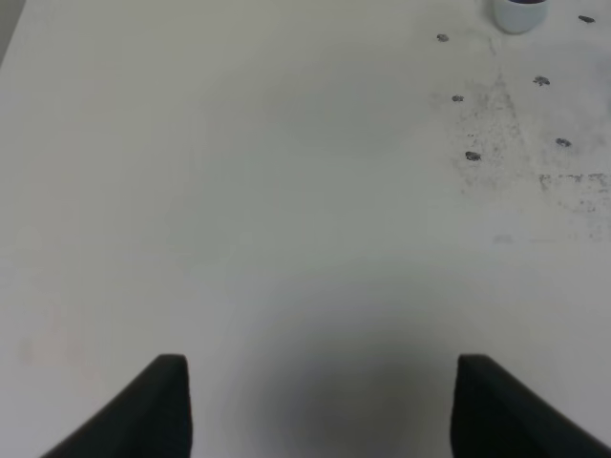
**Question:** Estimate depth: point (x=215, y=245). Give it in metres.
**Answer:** approx. 0.418 m

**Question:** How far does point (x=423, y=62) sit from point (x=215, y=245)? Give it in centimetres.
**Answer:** approx. 25.4 cm

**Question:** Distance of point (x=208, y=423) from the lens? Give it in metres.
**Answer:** approx. 0.348 m

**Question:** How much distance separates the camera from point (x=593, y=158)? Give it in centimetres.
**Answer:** approx. 45.1 cm

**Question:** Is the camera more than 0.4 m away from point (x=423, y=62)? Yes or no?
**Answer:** yes

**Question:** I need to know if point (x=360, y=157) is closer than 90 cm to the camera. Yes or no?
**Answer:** yes

